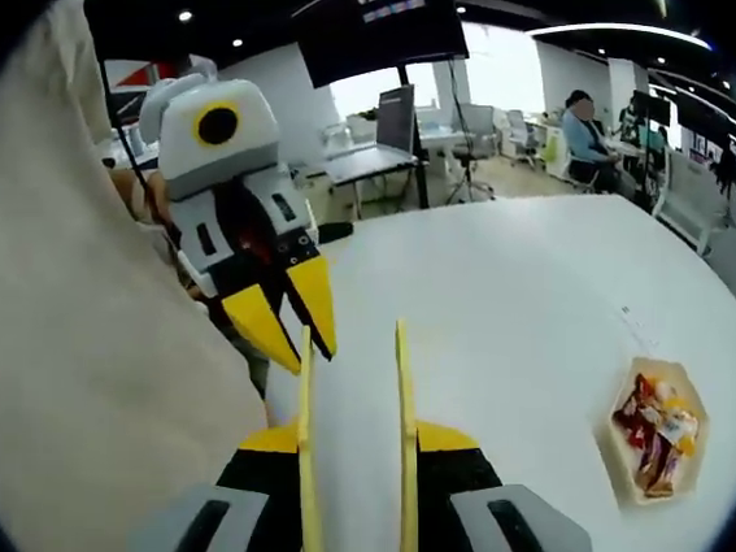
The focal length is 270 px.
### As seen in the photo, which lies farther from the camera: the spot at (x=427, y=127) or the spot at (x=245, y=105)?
the spot at (x=427, y=127)

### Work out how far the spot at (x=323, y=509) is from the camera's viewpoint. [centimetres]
19.6 cm

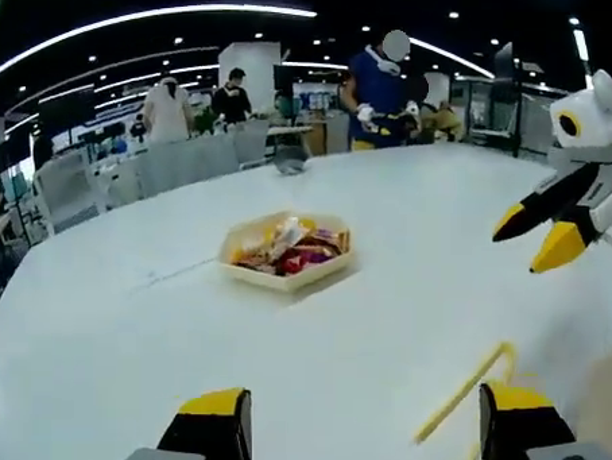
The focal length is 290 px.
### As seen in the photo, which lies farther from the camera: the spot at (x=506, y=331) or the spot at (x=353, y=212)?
the spot at (x=353, y=212)

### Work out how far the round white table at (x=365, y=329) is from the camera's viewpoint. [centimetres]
28.0 cm

